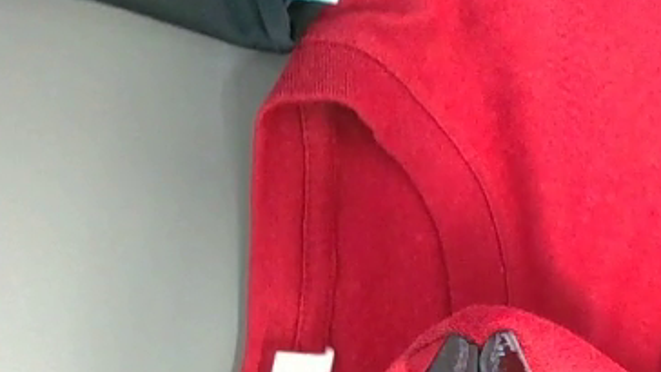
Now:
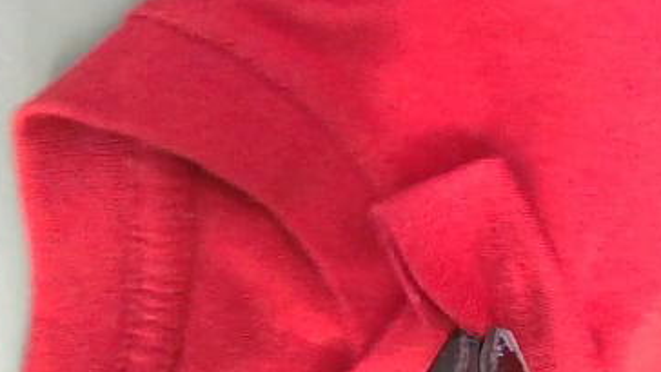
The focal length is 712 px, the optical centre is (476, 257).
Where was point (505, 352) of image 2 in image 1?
on the gripper
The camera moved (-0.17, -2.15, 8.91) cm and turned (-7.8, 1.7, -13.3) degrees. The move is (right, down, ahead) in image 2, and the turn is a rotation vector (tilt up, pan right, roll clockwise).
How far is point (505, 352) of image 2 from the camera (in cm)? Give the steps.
Same point in image 1: it moves with the camera, so can't triangulate
Depth ≈ 12.9 cm
